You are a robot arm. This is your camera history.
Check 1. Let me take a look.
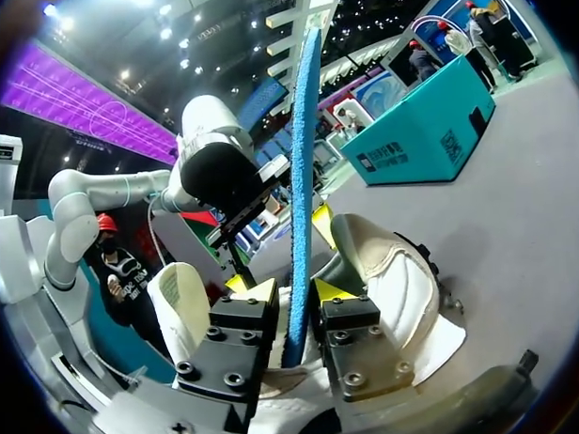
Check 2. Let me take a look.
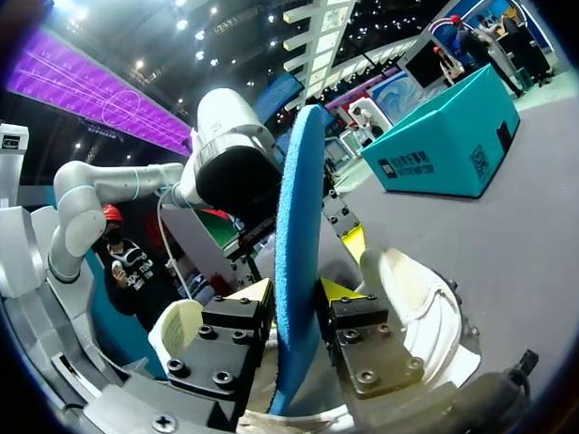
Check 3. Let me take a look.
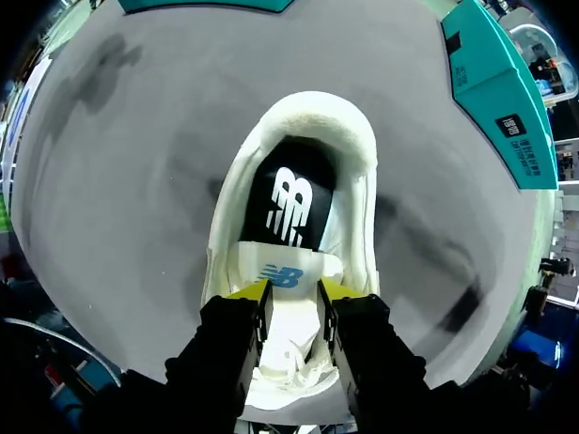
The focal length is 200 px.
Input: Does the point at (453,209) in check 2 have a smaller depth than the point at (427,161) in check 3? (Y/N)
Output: N.
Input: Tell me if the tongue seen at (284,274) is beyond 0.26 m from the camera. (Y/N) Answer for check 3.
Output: N.
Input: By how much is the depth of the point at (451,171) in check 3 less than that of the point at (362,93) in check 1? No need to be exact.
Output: 6.5 m.
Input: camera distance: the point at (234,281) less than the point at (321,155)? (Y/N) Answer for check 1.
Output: Y.
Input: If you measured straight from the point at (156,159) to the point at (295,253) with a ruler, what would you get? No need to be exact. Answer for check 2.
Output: Approximately 8.6 m.
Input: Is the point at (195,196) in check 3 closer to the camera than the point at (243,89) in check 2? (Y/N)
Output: Y.
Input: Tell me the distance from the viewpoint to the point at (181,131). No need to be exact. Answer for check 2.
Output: Approximately 6.4 m.
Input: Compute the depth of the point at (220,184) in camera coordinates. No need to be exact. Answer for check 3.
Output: Approximately 0.2 m.
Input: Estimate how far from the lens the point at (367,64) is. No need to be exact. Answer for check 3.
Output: Approximately 0.2 m.
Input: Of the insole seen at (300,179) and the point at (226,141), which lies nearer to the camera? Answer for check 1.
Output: The insole seen at (300,179).
